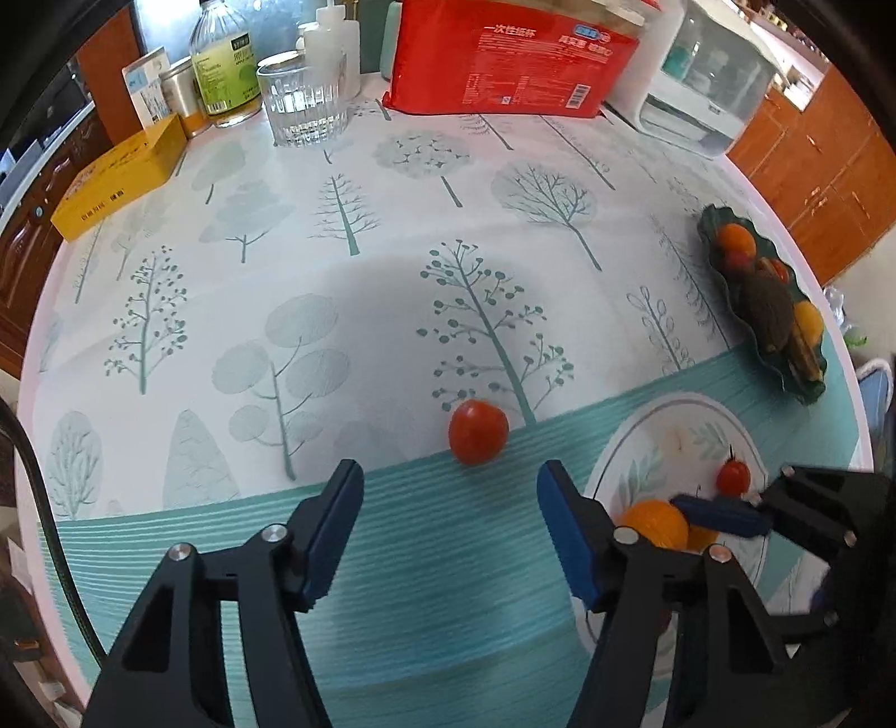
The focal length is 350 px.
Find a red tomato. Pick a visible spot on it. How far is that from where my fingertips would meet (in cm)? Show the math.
Where the fingertips would meet: at (445, 469), depth ≈ 13.1 cm
Red tomato: at (477, 432), depth ≈ 15.2 cm
Forward = object depth - fingertip depth = 15.2 - 13.1 = 2.1 cm
Right of the fingertips ≈ 1.5 cm
Down from the fingertips ≈ -1.1 cm
Total distance = √(forward² + right² + down²) = √(2.1² + 1.5² + (-1.1)²) = 2.8 cm
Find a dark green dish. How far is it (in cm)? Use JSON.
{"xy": [721, 219], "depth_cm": 26.0}
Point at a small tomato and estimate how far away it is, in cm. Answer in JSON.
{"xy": [732, 476], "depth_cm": 16.3}
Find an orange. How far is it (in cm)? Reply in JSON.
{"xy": [656, 521], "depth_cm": 13.7}
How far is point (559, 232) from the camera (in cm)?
23.4
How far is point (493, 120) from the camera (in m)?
0.292
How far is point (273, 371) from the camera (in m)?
0.173
